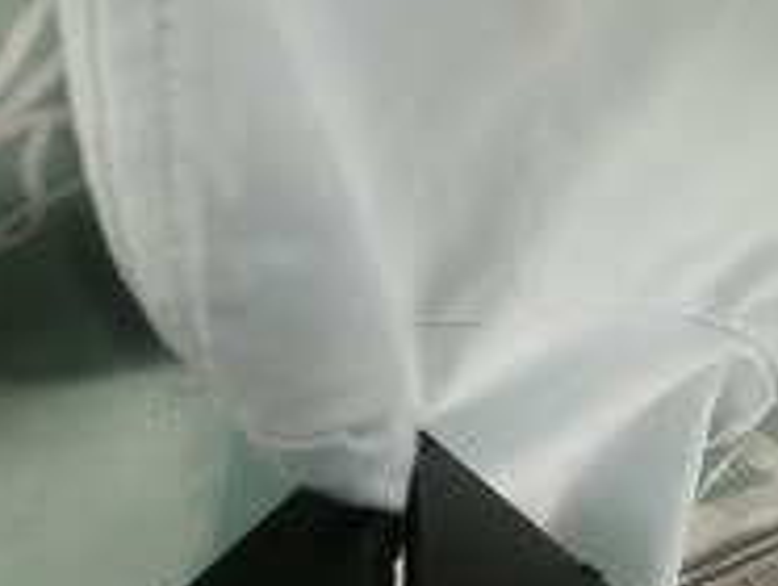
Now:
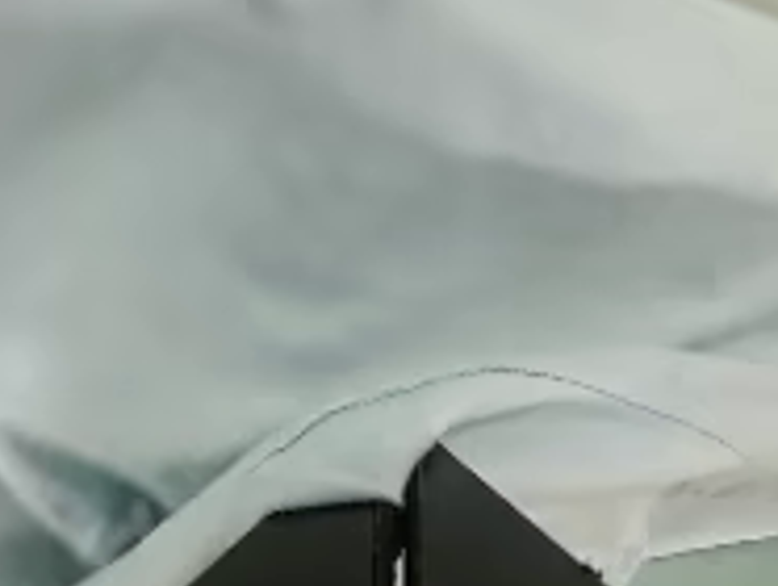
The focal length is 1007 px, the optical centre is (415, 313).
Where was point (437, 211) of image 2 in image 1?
out of view
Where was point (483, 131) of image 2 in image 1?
out of view
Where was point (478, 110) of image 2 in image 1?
out of view
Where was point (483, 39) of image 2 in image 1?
out of view
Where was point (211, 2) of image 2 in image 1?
out of view
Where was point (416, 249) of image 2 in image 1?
out of view
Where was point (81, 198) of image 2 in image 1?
out of view
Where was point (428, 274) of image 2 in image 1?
out of view
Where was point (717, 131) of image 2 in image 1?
out of view
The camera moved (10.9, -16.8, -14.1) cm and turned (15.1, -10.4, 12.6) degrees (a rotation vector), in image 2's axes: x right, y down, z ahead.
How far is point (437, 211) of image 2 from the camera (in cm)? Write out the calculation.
In image 1: out of view, so can't triangulate
Depth by eye ~ 26.6 cm
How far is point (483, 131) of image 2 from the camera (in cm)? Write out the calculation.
In image 1: out of view, so can't triangulate
Depth by eye ~ 26.5 cm
